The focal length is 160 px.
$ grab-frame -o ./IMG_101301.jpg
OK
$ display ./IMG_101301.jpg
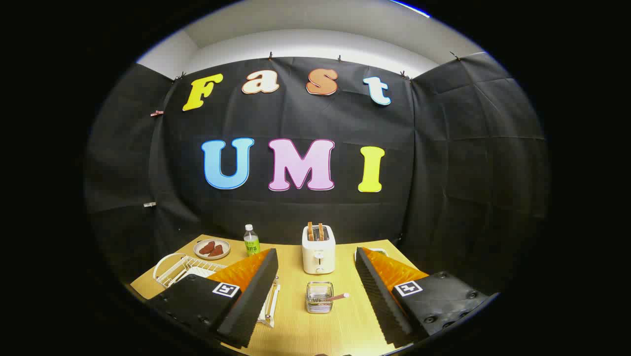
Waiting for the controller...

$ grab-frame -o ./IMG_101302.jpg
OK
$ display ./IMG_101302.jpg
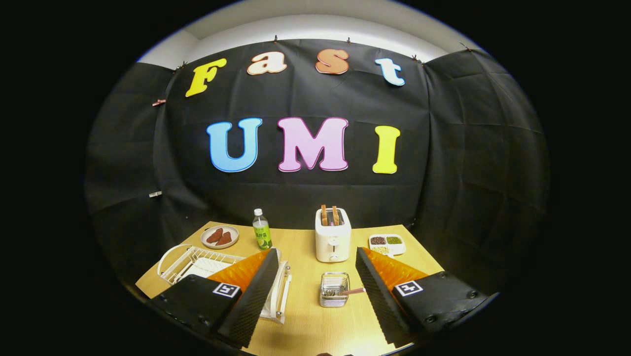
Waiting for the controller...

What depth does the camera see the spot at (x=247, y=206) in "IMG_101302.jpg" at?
0.788 m

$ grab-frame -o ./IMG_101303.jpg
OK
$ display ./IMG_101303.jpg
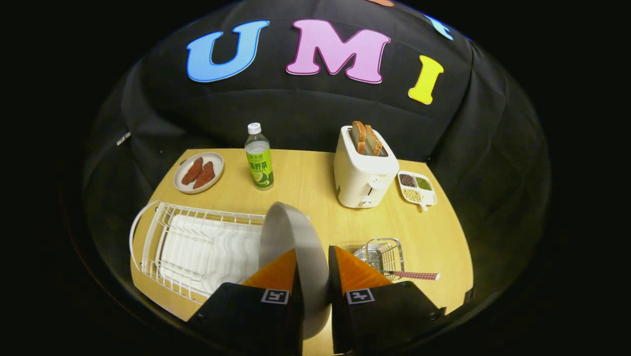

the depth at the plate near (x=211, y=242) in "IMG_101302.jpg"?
0.560 m

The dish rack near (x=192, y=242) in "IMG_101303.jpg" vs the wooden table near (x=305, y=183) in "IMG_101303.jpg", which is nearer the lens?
the dish rack

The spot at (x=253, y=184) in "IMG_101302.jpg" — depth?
0.761 m

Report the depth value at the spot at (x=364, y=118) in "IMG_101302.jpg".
0.748 m

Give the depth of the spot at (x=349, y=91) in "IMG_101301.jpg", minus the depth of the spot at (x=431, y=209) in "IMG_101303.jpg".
0.384 m

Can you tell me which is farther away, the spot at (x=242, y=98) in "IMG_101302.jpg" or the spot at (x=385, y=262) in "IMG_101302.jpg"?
the spot at (x=242, y=98) in "IMG_101302.jpg"

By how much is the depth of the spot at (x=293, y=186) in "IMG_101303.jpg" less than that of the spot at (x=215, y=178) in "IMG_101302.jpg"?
0.279 m

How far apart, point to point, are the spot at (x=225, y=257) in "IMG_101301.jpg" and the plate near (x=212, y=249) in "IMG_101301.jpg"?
0.084 m

